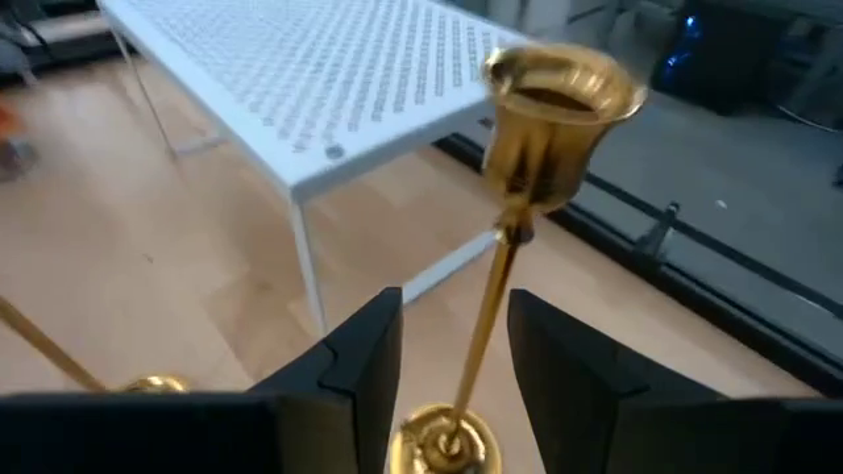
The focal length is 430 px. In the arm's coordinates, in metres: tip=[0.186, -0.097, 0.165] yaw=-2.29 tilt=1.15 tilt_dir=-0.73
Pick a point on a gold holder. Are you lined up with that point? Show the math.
Gold holder: pixel (555, 117)
Where the gripper would land, going straight down: below the image
Error right in the image: about 0.018 m
Error up in the image: about 0.021 m
Image right, in the arm's axes = (cos(yaw), sin(yaw)) = (cos(-2.29), sin(-2.29)) = (-0.659, -0.752)
Image up, in the arm's axes = (-sin(yaw), cos(yaw)) = (0.752, -0.659)
Move = error right * image right + error up * image up = 0.018 * (-0.659, -0.752) + 0.021 * (0.752, -0.659) = (0.004, -0.027) m
Goal = tip + move = (0.186, -0.097) + (0.004, -0.027) = (0.190, -0.124) m
Distance to move = sqrt(0.004^2 + (-0.027)^2) = 0.027 m
Lined up (within 0.02 m)? 0.027 >= 0.02, so no
